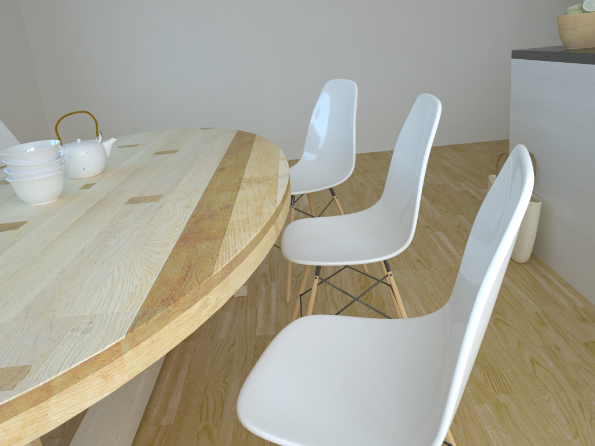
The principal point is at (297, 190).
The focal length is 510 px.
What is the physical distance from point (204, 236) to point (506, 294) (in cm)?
156

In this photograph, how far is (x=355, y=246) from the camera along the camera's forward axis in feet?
5.38

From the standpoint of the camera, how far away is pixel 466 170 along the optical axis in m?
4.02

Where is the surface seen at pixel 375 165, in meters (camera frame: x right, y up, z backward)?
(0.67, 0.21, -4.42)

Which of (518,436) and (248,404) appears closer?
(248,404)

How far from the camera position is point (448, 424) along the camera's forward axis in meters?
0.71

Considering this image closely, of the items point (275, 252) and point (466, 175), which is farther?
point (466, 175)

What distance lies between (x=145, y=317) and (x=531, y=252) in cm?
206

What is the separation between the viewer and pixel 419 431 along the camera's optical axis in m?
0.82

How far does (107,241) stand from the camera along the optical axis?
1070 millimetres

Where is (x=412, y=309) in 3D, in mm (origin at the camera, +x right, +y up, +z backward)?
(467, -486, -2093)

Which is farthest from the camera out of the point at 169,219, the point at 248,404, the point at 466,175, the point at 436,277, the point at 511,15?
the point at 511,15

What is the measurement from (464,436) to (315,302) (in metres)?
0.91

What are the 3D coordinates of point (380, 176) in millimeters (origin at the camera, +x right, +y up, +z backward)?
(655, 109, -4067)

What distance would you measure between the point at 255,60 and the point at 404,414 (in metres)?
4.14

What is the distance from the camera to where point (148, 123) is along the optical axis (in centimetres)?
482

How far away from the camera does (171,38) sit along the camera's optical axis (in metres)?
4.61

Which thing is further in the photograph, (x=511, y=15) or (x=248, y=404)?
(x=511, y=15)

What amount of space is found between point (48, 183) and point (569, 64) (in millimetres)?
1911

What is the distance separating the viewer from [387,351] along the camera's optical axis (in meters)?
1.07

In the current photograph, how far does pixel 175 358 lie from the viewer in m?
1.92

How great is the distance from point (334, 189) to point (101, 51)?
251cm

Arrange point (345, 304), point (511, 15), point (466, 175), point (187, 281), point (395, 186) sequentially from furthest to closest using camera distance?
point (511, 15) → point (466, 175) → point (345, 304) → point (395, 186) → point (187, 281)
